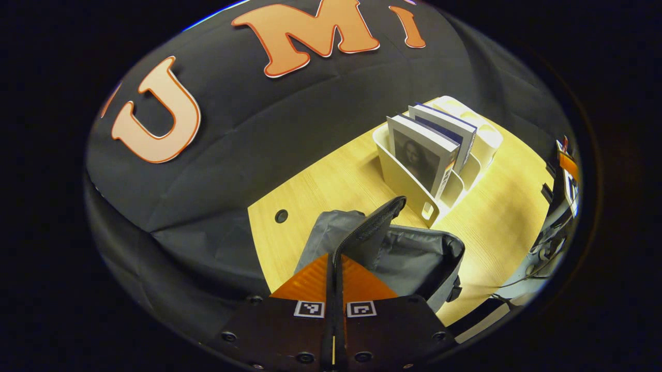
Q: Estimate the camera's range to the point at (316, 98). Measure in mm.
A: Maybe 412 mm.
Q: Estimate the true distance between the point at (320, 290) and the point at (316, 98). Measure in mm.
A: Roughly 493 mm.
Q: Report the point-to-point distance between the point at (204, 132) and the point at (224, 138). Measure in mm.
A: Somewhere around 66 mm.
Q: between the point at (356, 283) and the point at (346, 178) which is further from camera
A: The point at (346, 178), it's more distant.
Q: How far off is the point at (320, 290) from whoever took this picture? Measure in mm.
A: Depth: 83 mm.
